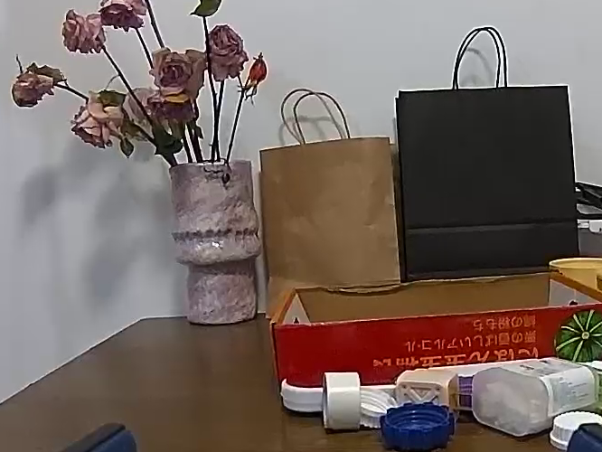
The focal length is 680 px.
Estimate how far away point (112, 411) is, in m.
0.597
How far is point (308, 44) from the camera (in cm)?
105.0
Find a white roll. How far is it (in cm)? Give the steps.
Pixel: (339, 388)
Endpoints: (341, 372), (341, 429)
Apparent size = 429 - 372 = 57 px
Real size ≈ 4.5 cm
Depth = focal length · real size / apparent size = 680 · 4.5 / 57 = 53.7 cm
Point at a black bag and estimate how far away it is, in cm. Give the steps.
Pixel: (484, 159)
Endpoints: (399, 157), (572, 146)
Apparent size = √((572 - 399)² + (157 - 146)²) = 173 px
Real size ≈ 25.4 cm
Depth = focal length · real size / apparent size = 680 · 25.4 / 173 = 99.8 cm
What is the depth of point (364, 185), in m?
1.006
